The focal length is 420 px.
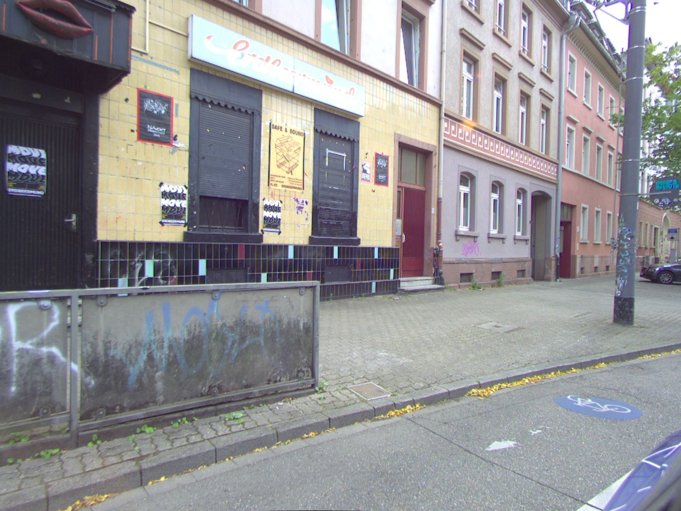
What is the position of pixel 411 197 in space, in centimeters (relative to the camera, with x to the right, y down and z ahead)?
(190, -149, 1147)

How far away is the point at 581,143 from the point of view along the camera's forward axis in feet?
69.7

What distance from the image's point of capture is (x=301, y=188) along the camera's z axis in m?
8.38

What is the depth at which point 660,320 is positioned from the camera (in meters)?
9.11

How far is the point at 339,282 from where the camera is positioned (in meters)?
9.07

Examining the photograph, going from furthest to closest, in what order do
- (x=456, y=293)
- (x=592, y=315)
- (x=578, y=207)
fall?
1. (x=578, y=207)
2. (x=456, y=293)
3. (x=592, y=315)

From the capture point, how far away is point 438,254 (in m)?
12.0

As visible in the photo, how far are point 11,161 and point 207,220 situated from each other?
112 inches

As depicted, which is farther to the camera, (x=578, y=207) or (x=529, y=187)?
(x=578, y=207)

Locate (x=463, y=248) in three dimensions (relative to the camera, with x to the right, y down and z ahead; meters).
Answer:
(3.75, -0.20, 13.19)

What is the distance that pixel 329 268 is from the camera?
916 centimetres

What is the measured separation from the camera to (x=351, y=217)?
9452 millimetres

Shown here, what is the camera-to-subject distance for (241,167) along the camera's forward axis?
7411mm

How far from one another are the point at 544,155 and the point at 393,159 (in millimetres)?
10144

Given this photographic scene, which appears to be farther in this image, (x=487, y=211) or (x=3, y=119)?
(x=487, y=211)

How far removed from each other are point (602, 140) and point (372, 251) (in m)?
20.5

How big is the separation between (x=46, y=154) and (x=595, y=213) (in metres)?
25.0

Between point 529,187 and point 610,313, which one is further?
point 529,187

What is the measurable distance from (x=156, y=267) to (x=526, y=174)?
48.2 feet

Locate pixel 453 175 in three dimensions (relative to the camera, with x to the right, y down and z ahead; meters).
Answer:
(3.33, -2.27, 12.66)

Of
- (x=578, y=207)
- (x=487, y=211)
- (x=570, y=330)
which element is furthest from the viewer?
(x=578, y=207)

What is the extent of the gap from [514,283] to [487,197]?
3.35 metres

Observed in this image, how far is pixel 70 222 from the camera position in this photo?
5.61 m
